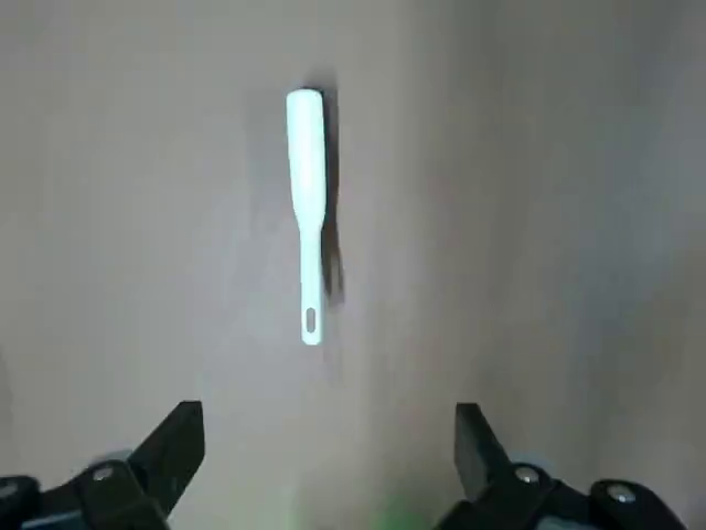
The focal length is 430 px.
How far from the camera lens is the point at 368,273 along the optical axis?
1.778 ft

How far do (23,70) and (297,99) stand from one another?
0.33 m

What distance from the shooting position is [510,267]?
533mm

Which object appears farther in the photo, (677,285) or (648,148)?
(677,285)

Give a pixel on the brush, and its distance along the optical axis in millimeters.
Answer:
(305,211), 478 millimeters

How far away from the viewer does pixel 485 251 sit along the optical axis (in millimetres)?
529

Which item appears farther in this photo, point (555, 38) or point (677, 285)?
point (677, 285)

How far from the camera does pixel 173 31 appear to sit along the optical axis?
0.48m

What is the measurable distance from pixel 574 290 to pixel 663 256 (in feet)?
0.37

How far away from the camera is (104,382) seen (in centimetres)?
59.7

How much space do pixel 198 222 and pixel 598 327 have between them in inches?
20.77

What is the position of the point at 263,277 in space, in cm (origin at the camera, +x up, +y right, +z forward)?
(-0.8, -11.8, 55.0)

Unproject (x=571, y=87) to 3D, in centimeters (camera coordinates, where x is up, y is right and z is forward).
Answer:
(20.7, 24.5, 47.9)

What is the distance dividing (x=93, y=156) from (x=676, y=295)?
74.5 cm

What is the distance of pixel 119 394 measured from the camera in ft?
1.97

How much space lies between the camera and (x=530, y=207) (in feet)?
1.68

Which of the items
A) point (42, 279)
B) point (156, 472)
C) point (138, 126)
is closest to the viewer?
point (156, 472)

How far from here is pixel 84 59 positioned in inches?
19.36
